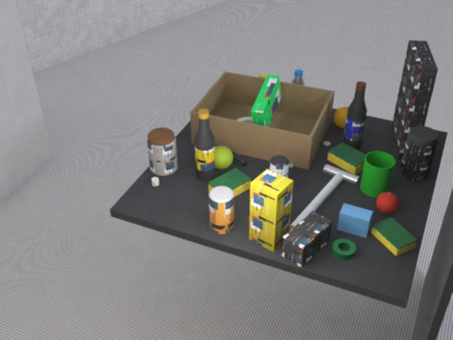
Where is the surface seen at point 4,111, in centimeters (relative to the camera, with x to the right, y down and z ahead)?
(-103.6, -27.3, 267.2)

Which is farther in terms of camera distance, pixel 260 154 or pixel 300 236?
pixel 260 154

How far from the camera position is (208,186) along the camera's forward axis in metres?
1.690

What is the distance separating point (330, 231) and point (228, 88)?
774 mm

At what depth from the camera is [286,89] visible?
199.2 centimetres

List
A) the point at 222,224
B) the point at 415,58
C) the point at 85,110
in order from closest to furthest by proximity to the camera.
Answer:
1. the point at 222,224
2. the point at 415,58
3. the point at 85,110

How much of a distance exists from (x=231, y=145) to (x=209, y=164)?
6.66 inches

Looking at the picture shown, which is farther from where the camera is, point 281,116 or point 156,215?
point 281,116

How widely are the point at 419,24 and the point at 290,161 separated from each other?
3.160 metres

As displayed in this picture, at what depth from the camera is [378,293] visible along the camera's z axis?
1.398 meters

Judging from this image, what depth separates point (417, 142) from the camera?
1656 millimetres

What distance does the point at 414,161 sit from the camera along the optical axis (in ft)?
5.544

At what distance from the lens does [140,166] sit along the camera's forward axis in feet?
9.902

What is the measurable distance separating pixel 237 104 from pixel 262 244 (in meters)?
0.728

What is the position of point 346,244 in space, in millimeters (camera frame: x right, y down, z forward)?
(316, 196, 1506)

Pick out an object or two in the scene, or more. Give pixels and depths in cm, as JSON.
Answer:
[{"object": "mug", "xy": [376, 176], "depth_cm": 163.5}]

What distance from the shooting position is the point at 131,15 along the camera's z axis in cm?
423.4

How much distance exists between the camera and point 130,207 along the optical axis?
1.648 metres
